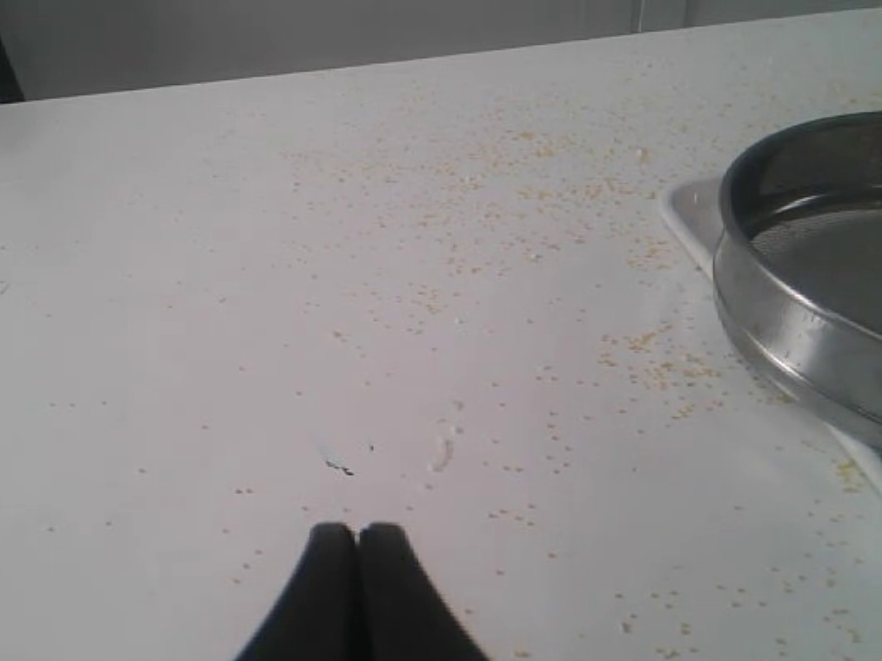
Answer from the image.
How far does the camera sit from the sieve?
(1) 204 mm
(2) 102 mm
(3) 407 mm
(3) 407 mm
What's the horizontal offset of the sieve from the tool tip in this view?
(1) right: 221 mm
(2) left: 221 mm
(1) right: 221 mm
